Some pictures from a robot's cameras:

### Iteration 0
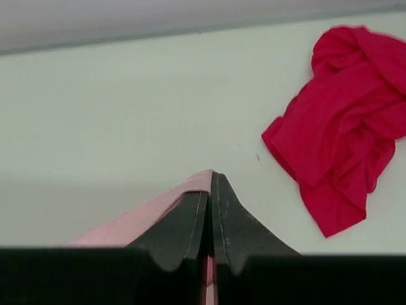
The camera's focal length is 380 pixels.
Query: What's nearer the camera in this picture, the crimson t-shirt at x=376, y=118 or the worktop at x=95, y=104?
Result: Measured from the camera, the closer of the crimson t-shirt at x=376, y=118 and the worktop at x=95, y=104 is the crimson t-shirt.
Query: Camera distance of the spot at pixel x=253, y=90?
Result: From the viewpoint of this photo, the spot at pixel x=253, y=90 is 67.6 centimeters away.
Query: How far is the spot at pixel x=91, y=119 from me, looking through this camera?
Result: Measured from the camera, the spot at pixel x=91, y=119 is 71.9 centimeters away.

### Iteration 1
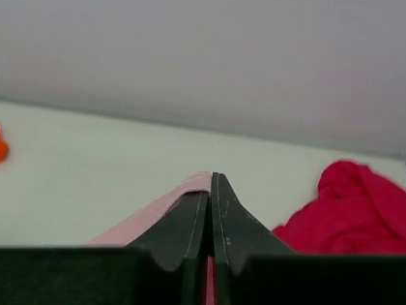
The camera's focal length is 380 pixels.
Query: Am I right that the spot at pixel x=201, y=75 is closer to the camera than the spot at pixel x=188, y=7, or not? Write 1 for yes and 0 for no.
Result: 0
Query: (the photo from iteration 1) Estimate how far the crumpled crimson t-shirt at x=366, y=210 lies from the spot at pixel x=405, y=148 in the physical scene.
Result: From the spot at pixel x=405, y=148 to the crumpled crimson t-shirt at x=366, y=210 it is 24.5 centimeters.
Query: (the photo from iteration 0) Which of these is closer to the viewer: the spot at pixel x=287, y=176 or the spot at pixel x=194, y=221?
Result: Between the spot at pixel x=287, y=176 and the spot at pixel x=194, y=221, the one more in the foreground is the spot at pixel x=194, y=221.
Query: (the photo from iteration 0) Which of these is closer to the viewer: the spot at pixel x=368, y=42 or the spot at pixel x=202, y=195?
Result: Between the spot at pixel x=368, y=42 and the spot at pixel x=202, y=195, the one closer to the camera is the spot at pixel x=202, y=195.
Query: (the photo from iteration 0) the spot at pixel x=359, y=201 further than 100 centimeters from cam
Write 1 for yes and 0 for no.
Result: 0
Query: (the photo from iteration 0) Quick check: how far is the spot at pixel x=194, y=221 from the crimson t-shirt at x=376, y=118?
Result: Measured in 3D, the distance from the spot at pixel x=194, y=221 to the crimson t-shirt at x=376, y=118 is 54.9 centimeters.
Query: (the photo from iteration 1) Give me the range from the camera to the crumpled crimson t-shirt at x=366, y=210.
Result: In camera coordinates, the crumpled crimson t-shirt at x=366, y=210 has a depth of 67.2 centimeters.
